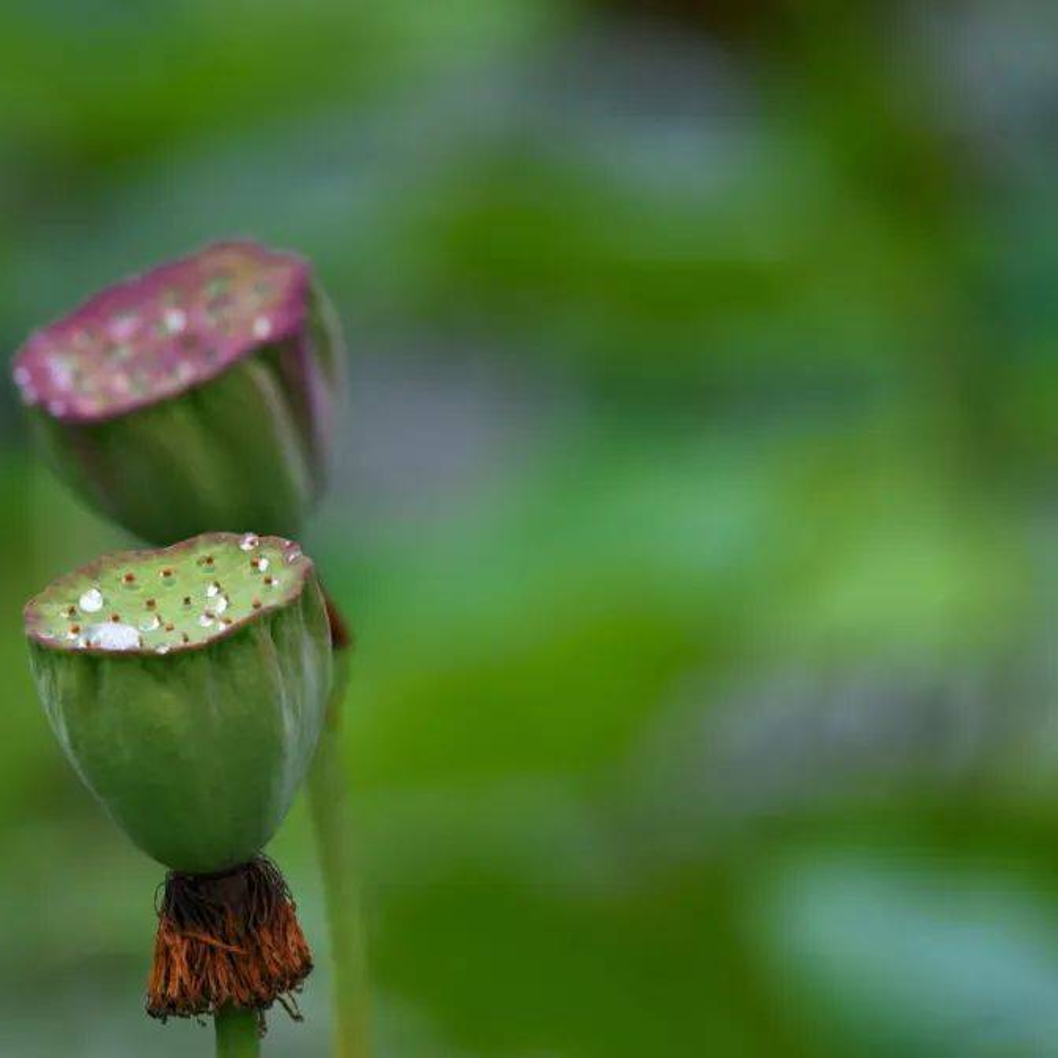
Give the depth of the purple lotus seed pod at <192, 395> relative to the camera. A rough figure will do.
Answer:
83 centimetres
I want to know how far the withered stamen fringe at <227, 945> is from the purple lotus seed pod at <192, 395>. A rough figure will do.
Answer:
13 centimetres
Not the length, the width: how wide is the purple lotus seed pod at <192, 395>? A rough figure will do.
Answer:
8 centimetres
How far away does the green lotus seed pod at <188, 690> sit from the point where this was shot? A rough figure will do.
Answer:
75 centimetres
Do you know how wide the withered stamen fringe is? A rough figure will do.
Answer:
4 centimetres
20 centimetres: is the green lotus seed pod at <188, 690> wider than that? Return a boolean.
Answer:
false
